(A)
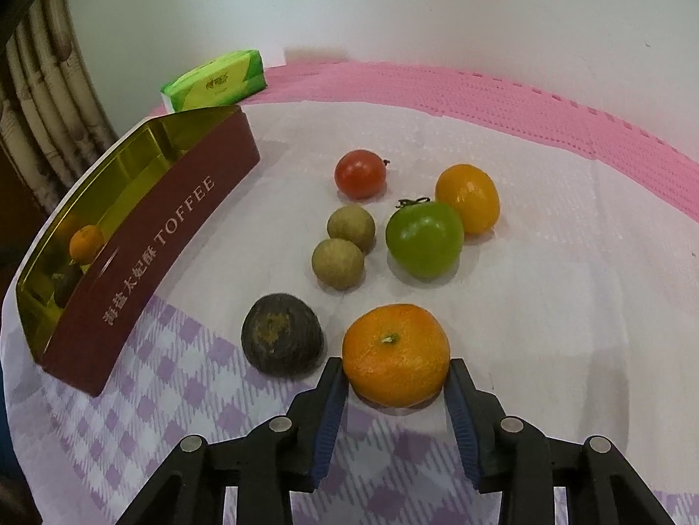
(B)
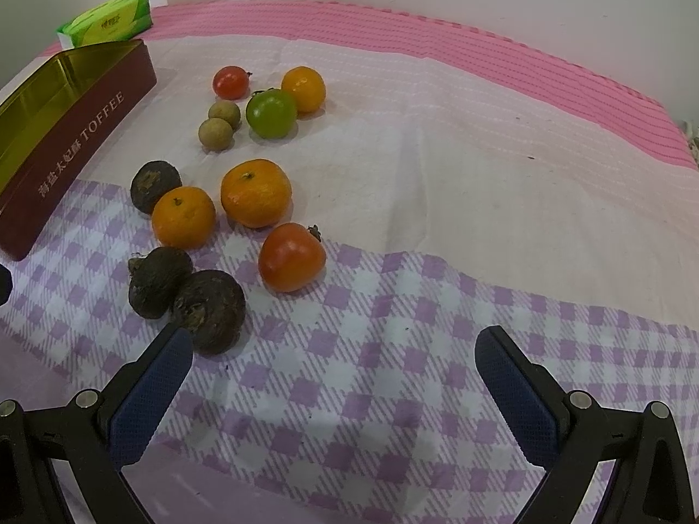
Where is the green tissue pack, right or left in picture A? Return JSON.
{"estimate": "left"}
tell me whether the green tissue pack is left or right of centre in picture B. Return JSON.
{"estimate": "left"}
